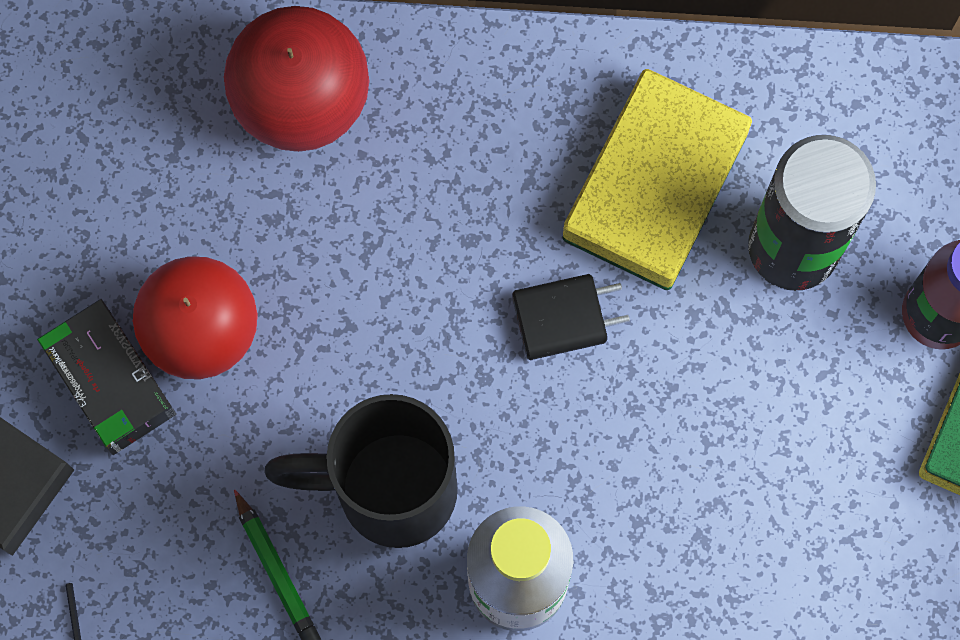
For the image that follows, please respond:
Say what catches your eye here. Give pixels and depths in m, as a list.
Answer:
- box [106, 377]: 1.284 m
- plug [562, 316]: 1.302 m

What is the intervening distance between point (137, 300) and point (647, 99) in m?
0.311

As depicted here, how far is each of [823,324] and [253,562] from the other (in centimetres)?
35.1

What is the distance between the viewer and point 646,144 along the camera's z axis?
4.295 ft

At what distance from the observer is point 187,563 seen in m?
1.285

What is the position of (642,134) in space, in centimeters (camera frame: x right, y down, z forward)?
(9.3, -10.6, 131.0)

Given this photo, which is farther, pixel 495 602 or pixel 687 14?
pixel 687 14

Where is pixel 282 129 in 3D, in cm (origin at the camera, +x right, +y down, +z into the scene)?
(-11.0, -10.6, 128.5)

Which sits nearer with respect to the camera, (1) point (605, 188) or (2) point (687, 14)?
(1) point (605, 188)

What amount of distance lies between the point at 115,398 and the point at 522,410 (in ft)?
0.750

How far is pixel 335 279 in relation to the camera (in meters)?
1.323

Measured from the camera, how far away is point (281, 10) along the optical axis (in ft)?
4.247

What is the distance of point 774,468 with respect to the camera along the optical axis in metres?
1.296

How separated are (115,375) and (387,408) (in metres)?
0.168

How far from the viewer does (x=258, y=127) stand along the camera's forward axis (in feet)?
4.231

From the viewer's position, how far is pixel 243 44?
128.7 cm

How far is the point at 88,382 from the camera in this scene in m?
1.283

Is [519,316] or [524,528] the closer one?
[524,528]
